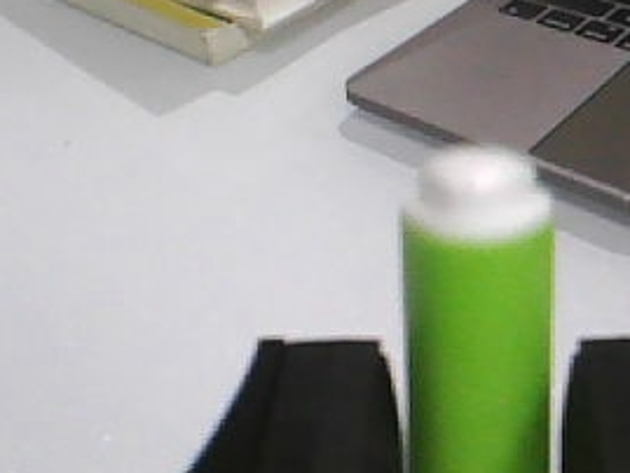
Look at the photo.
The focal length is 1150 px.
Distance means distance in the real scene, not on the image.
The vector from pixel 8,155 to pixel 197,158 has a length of 6.8 cm.
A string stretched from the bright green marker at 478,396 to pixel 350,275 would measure 26.0 cm.
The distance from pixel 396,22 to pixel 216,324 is 20.4 cm.
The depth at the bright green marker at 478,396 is 11.1 cm.
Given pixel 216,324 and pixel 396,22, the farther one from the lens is pixel 396,22.
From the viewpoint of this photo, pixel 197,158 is 42.8 cm away.
